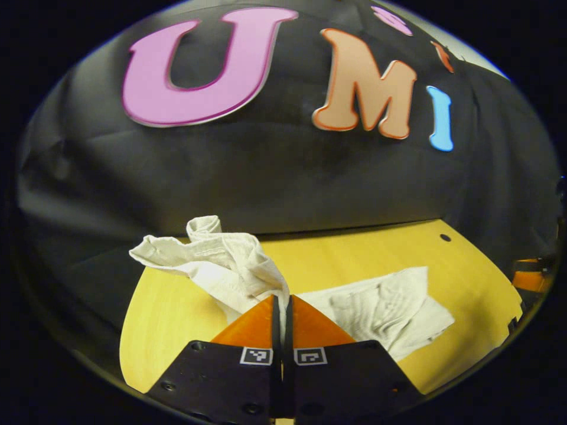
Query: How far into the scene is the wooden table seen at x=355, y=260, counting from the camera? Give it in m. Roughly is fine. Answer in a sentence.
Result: Measured from the camera, the wooden table seen at x=355, y=260 is 0.45m away.
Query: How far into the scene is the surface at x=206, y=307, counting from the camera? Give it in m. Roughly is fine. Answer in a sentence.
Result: Measured from the camera, the surface at x=206, y=307 is 0.30m away.
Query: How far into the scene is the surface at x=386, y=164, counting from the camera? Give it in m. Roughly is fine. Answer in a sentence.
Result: Measured from the camera, the surface at x=386, y=164 is 0.42m away.
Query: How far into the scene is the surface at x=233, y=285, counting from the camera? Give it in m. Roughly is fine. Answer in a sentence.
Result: Measured from the camera, the surface at x=233, y=285 is 0.15m away.
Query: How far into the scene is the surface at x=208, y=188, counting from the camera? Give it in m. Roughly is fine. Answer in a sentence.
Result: Measured from the camera, the surface at x=208, y=188 is 0.37m away.
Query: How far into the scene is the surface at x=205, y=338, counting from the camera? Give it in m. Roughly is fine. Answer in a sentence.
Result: Measured from the camera, the surface at x=205, y=338 is 0.23m away.
